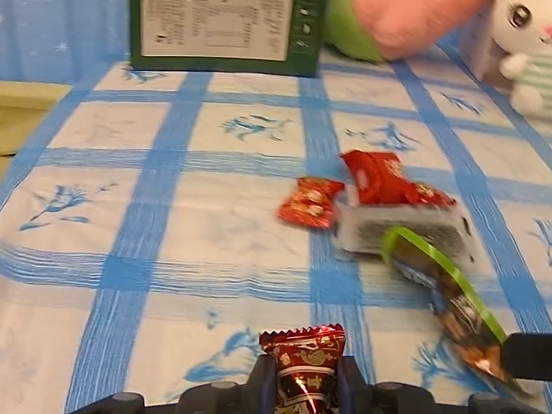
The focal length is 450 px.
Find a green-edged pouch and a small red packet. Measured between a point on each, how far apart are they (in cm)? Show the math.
Green-edged pouch: at (447, 292), depth: about 22.1 cm
Small red packet: at (312, 201), depth: about 28.2 cm
Gap in the image plane: about 8.6 cm
Depth gap = 28.2 - 22.1 = 6.1 cm
Distance = sqrt(gap in the image plane^2 + depth gap^2) = sqrt(8.6^2 + 6.1^2) = 10.5 cm
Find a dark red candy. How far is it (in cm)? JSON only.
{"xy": [306, 394], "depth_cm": 14.6}
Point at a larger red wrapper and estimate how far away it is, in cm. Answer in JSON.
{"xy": [381, 177], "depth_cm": 29.7}
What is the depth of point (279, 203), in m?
0.297
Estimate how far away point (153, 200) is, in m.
0.283
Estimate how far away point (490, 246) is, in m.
0.295
